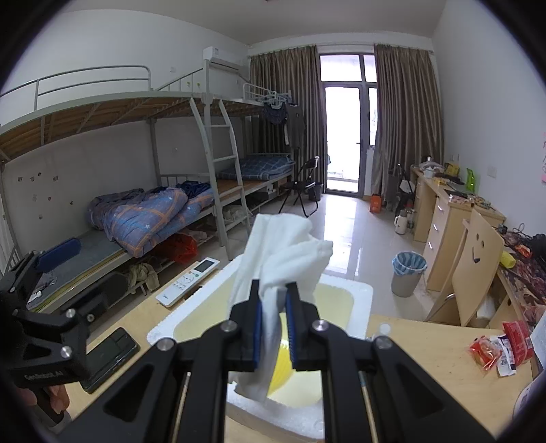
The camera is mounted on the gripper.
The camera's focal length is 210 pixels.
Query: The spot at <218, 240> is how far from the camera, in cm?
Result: 216.0 cm
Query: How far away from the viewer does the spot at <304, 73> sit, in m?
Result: 2.724 m
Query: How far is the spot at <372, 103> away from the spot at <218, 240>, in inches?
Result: 121.6 in
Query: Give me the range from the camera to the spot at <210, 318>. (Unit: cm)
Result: 21.1 cm
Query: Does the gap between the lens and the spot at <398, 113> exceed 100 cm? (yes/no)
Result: yes
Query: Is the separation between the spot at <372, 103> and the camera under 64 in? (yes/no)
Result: no
